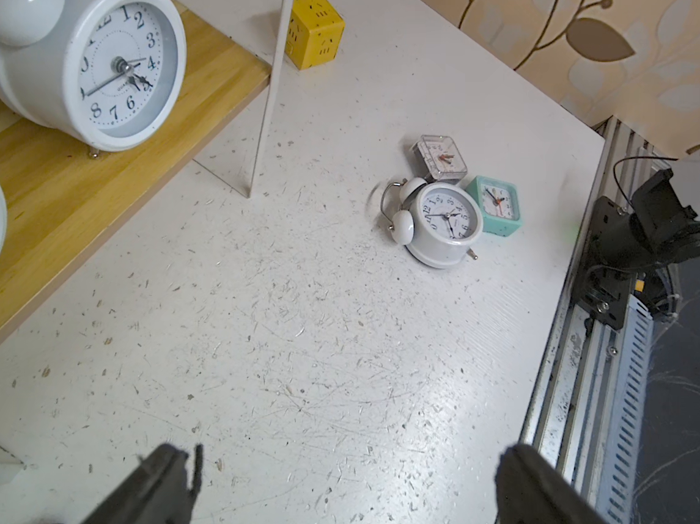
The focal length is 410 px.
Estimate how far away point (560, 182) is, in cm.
60.3
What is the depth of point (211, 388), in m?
0.342
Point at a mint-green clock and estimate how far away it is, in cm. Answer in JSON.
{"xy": [496, 195], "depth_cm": 51.3}
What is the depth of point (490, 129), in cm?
60.9
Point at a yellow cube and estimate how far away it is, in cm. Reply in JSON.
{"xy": [317, 24], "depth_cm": 50.3}
